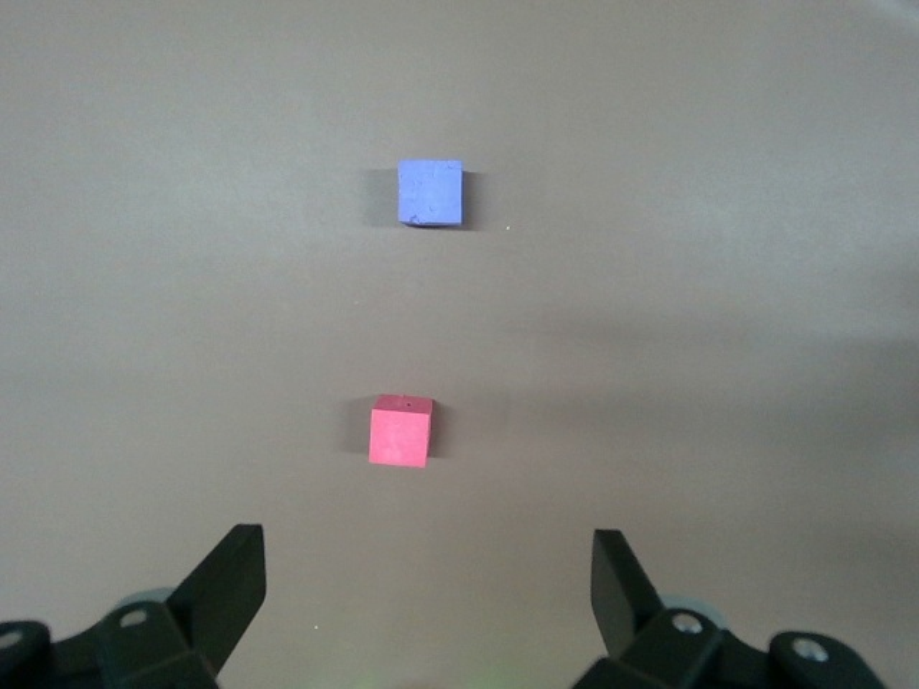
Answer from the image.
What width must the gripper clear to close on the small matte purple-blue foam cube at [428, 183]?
about 5.9cm

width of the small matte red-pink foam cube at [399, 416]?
about 6.1cm

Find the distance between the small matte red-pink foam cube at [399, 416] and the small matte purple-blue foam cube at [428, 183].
about 23.5cm

